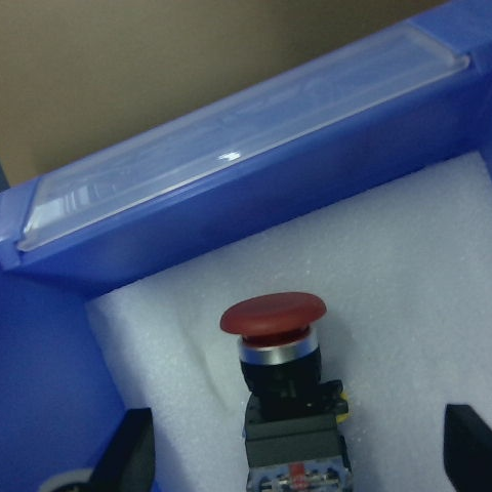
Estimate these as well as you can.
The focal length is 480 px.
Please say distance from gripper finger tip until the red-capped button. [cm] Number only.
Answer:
3.5
